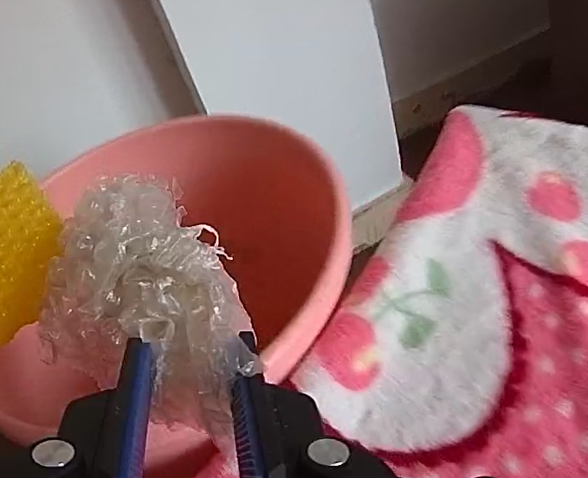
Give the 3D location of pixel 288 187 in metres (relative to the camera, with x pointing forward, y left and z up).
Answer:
(0.312, 0.003, 0.030)

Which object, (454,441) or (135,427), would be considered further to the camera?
(454,441)

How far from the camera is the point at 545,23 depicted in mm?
1200

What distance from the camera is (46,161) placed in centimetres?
73.6

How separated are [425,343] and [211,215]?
20.7 centimetres

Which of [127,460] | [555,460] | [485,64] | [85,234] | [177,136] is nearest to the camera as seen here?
[127,460]

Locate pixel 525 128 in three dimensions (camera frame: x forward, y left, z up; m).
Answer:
(0.281, -0.135, 0.060)

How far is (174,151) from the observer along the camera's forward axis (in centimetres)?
34.6

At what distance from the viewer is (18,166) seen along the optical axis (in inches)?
6.98

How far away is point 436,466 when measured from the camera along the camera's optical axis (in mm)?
179

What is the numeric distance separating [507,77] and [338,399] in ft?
3.993

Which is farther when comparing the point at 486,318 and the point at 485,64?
the point at 485,64

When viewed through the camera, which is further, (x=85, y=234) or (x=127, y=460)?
(x=85, y=234)

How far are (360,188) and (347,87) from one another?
0.188 meters

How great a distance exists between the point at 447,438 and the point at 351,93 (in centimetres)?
65.2

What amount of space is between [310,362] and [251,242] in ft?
0.587

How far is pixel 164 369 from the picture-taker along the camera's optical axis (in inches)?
4.63

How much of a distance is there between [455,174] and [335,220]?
0.277 feet

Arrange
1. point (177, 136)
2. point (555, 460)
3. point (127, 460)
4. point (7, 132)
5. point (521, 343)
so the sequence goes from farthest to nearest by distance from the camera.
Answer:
1. point (7, 132)
2. point (177, 136)
3. point (521, 343)
4. point (555, 460)
5. point (127, 460)

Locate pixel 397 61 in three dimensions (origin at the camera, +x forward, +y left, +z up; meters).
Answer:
(1.064, -0.228, 0.366)

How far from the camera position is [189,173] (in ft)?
1.170

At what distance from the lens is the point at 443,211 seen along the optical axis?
26.1cm

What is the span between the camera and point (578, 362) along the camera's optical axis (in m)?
0.190
